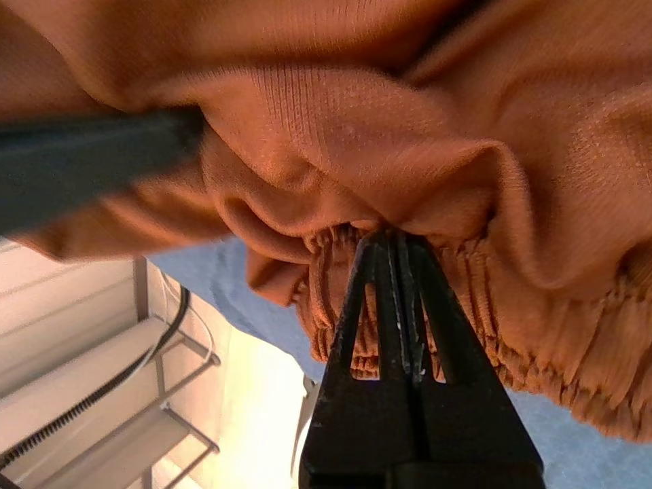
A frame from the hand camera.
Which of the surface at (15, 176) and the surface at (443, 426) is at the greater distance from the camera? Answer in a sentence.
The more distant is the surface at (15, 176).
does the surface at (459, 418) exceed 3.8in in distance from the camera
no
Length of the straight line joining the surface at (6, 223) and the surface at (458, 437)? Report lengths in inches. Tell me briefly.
Roughly 4.0in.
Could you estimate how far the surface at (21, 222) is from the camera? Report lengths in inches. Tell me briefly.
About 3.9in.
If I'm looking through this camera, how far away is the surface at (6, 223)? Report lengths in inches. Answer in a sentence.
Its depth is about 3.8in.
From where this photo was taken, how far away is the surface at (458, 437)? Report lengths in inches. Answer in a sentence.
It's 2.7in away.
